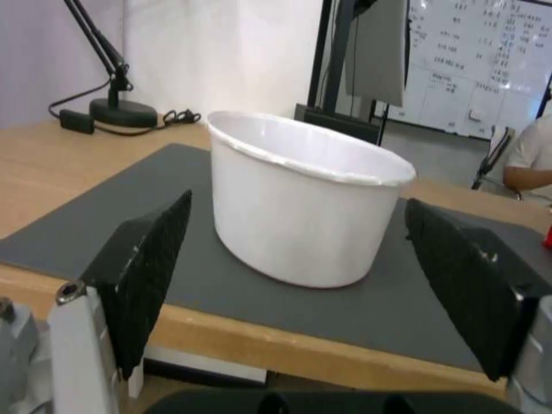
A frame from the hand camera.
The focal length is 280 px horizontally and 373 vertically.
For this image, determine the depth of the bowl at 305,196.

232 mm

Please determine how far apart the bowl at 305,196 and the point at 507,131 are.

2459 mm

How far away from the viewer does the point at 507,131 sit?

2007 mm

